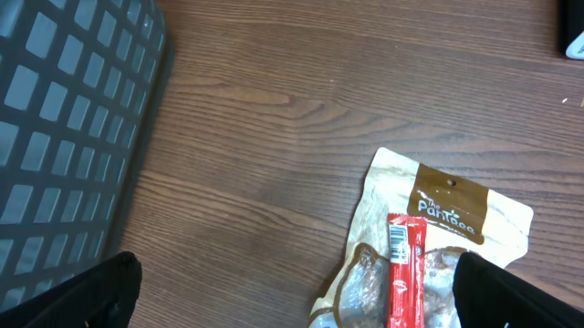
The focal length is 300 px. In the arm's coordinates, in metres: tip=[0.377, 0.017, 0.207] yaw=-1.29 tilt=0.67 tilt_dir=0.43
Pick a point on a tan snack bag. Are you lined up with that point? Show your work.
Tan snack bag: at (479, 222)
Spot straight below the gripper: (317, 241)
Offset right in the image ≈ 0.150 m
Offset up in the image ≈ 0.019 m
Image right, in the arm's axes = (cos(yaw), sin(yaw)) = (cos(-1.29), sin(-1.29)) = (0.277, -0.961)
Image up, in the arm's axes = (-sin(yaw), cos(yaw)) = (0.961, 0.277)
Move = offset right · image right + offset up · image up = 0.150 · (0.277, -0.961) + 0.019 · (0.961, 0.277) = (0.060, -0.139) m
New position = tip + move = (0.377, 0.017) + (0.060, -0.139) = (0.437, -0.122) m
Length of the move = √(0.060² + (-0.139)²) = 0.151 m
Lined up (within 0.02 m)? 0.151 ≥ 0.02, so no
